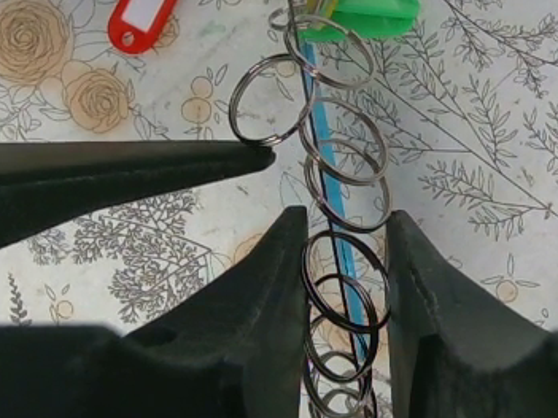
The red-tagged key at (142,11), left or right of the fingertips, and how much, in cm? Left 8.6 centimeters.
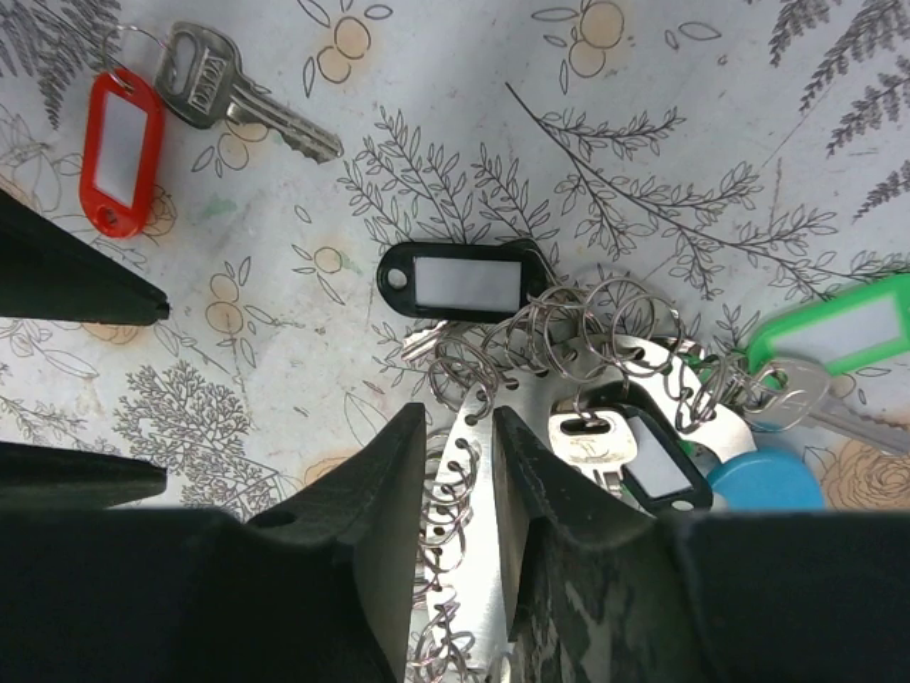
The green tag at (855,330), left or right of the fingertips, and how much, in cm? Right 10.6 centimeters.
